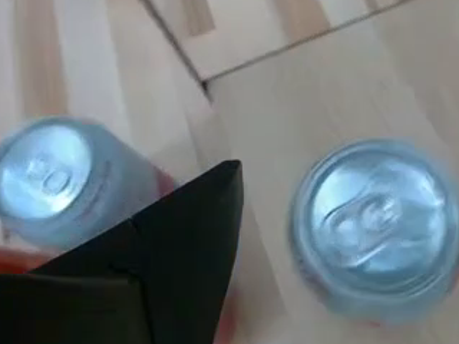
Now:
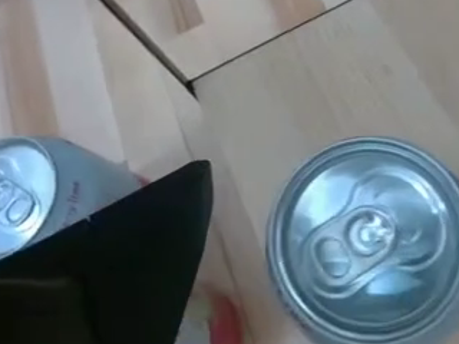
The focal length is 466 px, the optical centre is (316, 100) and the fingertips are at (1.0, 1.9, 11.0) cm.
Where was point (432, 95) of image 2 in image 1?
[424, 111]
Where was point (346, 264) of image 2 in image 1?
[359, 238]
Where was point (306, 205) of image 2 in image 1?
[328, 189]
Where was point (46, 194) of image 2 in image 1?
[82, 169]
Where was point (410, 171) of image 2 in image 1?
[412, 169]
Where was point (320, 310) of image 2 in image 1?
[337, 272]
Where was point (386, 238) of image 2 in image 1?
[392, 220]
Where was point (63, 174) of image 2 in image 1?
[98, 153]
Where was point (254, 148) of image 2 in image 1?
[262, 144]
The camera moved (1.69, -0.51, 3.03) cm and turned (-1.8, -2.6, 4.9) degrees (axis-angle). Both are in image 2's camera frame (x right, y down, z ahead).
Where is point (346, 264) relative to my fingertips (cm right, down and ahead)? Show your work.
Match in image 1: (359, 238)
Lens distortion: small
Without the rotation = (359, 238) rotated by (1.8, 2.6, -4.9) degrees = (391, 218)
Disparity in y = 218 - 264 = -46 px
Pixels from centre = 218 - 100 = 118 px
Depth = (focal length * move down - pixels from centre * move ahead) / disparity = (466 * (-0.51) - 118 * 3.03) / (-46) = (-237.66 - 357.54) / (-46) = -595.2 / (-46) = 12.9 cm
Right of the camera = (x - centre x) * depth / focal length = (346 - 316) * 12.9 / 466 = 0.8 cm
Down from the camera = (y - centre y) * depth / focal length = (264 - 100) * 12.9 / 466 = 4.5 cm
From the fingertips = (right, down, depth) - fingertips = (0.8, 4.5, 12.9) - (1.0, 1.9, 11.0) = (-0.2, 2.6, 1.9) cm
Is that point where the fingertips would close? no
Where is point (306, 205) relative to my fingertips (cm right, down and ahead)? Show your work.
Match in image 1: (328, 189)
Lens distortion: small
Without the rotation = (328, 189) rotated by (1.8, 2.6, -4.9) degrees = (356, 172)
Disparity in x = 356 - 306 = 50 px
Pixels from centre = 356 - 316 = 40 px
Depth = (focal length * move right - pixels from centre * move ahead) / disparity = (466 * 1.69 - 40 * 3.03) / 50 = (787.54 - 121.2) / 50 = 666.34 / 50 = 13.3 cm
Right of the camera = (x - centre x) * depth / focal length = (306 - 316) * 13.3 / 466 = -0.3 cm
Down from the camera = (y - centre y) * depth / focal length = (205 - 100) * 13.3 / 466 = 3.0 cm
From the fingertips = (right, down, depth) - fingertips = (-0.3, 3.0, 13.3) - (1.0, 1.9, 11.0) = (-1.3, 1.1, 2.3) cm
Is that point where the fingertips would close? no
